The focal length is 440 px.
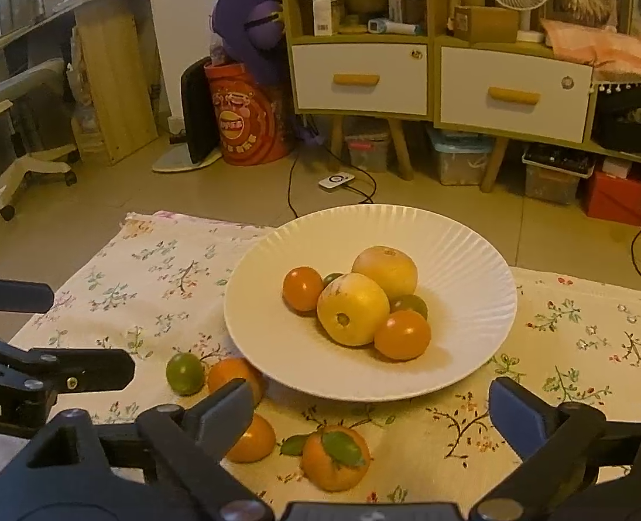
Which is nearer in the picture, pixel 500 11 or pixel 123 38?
pixel 500 11

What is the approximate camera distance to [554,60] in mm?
805

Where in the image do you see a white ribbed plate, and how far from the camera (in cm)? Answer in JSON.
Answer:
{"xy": [469, 260], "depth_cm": 33.4}

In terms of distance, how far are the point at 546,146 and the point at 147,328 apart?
102.8cm

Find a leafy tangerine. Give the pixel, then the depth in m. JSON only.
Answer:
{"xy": [335, 458], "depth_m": 0.218}

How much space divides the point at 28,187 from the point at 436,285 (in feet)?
6.58

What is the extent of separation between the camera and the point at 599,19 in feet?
2.86

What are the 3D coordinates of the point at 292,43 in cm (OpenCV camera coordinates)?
(-8.7, -57.8, 106.0)

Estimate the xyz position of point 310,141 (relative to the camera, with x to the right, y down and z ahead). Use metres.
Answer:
(-0.032, -0.334, 1.199)

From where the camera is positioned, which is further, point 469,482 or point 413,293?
point 413,293

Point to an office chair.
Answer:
[20,81]

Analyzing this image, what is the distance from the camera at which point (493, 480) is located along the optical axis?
213 millimetres

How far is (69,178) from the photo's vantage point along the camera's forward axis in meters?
1.56

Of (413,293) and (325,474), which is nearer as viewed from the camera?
(325,474)

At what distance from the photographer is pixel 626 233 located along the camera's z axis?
90.6cm

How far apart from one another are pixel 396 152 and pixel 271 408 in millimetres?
1057

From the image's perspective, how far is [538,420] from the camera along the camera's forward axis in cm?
8.9

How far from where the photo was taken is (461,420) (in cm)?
24.8

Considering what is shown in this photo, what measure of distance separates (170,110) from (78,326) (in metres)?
1.64

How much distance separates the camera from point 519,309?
321 mm
